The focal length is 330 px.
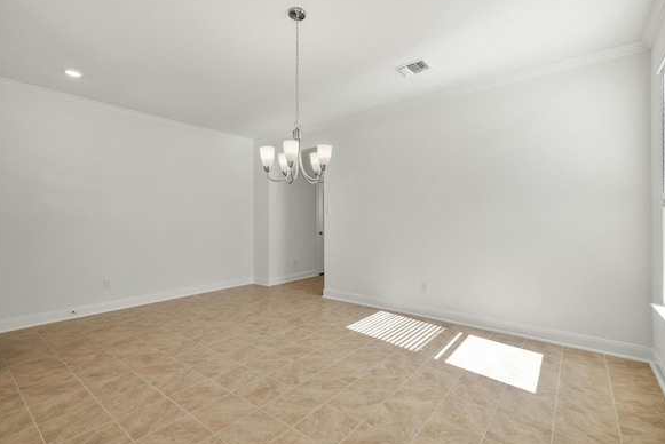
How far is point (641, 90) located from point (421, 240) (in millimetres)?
2448

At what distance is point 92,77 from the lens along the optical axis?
361cm

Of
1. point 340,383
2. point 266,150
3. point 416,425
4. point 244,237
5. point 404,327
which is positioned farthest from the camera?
point 244,237

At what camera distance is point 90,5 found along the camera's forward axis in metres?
2.42

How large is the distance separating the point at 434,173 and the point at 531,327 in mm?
1985

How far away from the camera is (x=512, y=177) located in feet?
11.2

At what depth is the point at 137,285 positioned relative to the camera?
481 cm

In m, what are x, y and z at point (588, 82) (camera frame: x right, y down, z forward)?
(2.37, -1.28, 3.00)

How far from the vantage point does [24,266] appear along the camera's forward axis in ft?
12.7

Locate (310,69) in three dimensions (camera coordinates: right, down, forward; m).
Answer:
(-0.22, -1.56, 3.39)

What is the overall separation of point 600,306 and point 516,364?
3.32 ft

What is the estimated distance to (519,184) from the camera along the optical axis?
3367mm

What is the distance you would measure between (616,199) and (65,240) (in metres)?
6.01

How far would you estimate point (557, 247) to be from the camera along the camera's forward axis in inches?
123

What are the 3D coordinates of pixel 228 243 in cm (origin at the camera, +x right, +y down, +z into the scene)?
(-188, 39, 597)

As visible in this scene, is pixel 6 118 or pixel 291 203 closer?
pixel 6 118

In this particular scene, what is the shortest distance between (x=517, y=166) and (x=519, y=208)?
44 cm

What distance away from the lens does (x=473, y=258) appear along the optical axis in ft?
12.1

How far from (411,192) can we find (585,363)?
96.5 inches

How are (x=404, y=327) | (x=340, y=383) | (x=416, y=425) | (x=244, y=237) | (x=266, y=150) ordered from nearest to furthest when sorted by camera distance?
(x=416, y=425)
(x=340, y=383)
(x=266, y=150)
(x=404, y=327)
(x=244, y=237)

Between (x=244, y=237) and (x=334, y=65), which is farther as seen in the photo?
(x=244, y=237)

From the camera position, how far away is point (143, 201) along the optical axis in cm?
491
